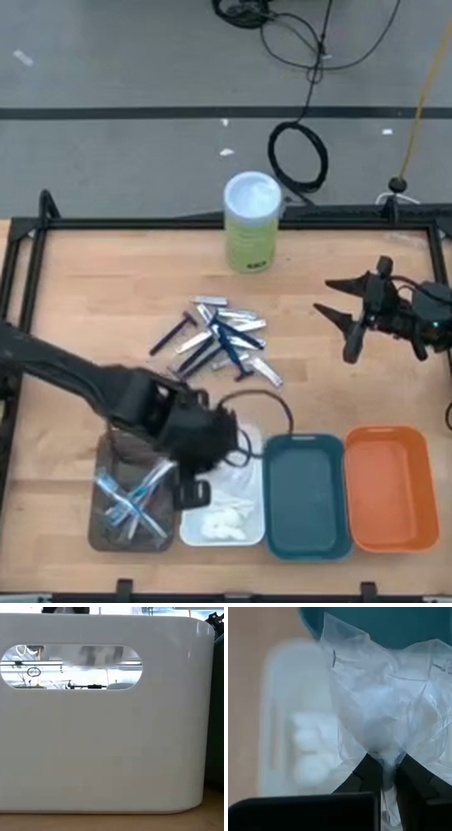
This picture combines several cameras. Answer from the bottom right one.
Input: How far away from the viewer does pixel column 304, row 706 sit? (Unit: cm) Round it. Digits only.
Output: 23
Input: Does pixel column 423, row 779 or pixel column 228, row 730 sit farther from the camera?
Output: pixel column 228, row 730
Input: how far is it pixel column 423, row 779 to pixel column 242, row 794
(Unit: cm) Round it. Digits only.
Output: 21
